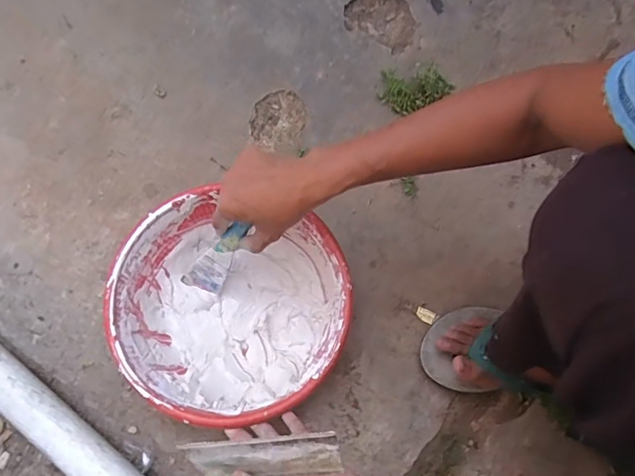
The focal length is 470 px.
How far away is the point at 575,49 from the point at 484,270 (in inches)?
15.15

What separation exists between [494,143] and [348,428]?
1.212 feet

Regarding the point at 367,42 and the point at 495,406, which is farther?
the point at 367,42

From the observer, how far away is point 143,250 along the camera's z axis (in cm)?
54.7

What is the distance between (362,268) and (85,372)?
1.208ft

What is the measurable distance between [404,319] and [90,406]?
0.398 m

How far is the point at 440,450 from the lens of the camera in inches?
22.17

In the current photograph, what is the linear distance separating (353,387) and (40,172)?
20.03 inches

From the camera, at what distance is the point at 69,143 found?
66.0cm

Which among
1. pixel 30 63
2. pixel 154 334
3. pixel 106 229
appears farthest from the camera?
pixel 30 63

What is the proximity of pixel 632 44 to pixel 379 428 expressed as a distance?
26.43 inches

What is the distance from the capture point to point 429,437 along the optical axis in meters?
0.567

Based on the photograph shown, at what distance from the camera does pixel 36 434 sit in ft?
1.637

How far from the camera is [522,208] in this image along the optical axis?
649 mm

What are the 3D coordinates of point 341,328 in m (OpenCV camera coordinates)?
(0.025, 0.096, 0.503)

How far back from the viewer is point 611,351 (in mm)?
233

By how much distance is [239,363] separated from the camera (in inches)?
22.66

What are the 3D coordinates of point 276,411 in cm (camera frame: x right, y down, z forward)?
(-4.2, 17.7, 48.0)

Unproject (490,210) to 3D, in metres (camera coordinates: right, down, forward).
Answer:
(0.239, -0.038, 0.651)

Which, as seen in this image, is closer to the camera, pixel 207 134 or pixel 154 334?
pixel 154 334

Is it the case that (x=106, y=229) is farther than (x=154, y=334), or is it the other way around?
(x=106, y=229)

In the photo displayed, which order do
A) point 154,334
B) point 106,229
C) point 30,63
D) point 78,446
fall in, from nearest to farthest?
point 78,446, point 154,334, point 106,229, point 30,63

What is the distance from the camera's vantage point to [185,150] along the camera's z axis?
65.8 centimetres
